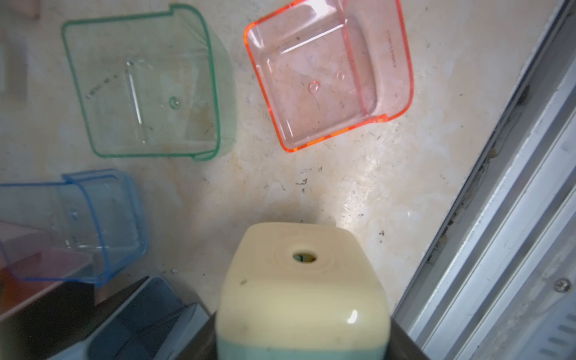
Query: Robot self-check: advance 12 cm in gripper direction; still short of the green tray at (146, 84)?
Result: no
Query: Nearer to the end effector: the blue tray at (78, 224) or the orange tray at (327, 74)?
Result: orange tray
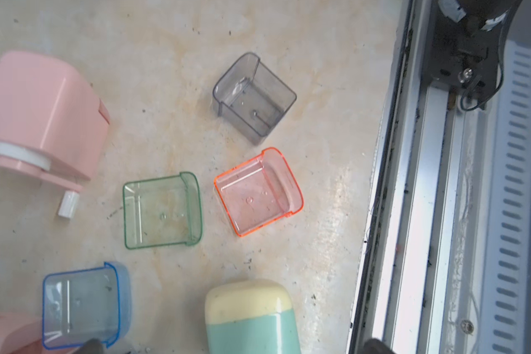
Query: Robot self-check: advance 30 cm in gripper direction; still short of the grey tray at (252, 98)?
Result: no
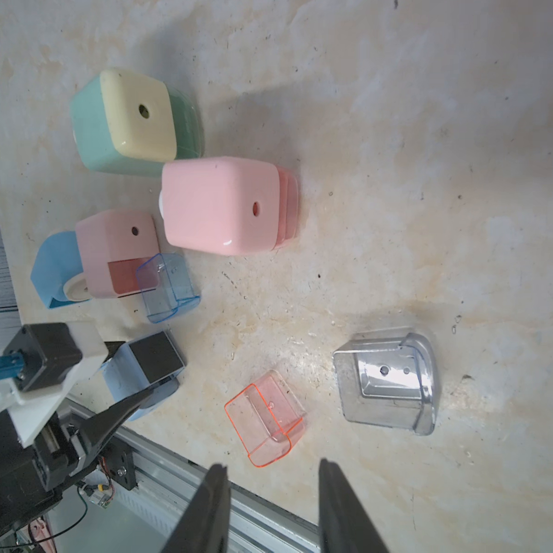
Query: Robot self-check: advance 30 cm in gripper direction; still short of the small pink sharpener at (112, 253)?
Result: no
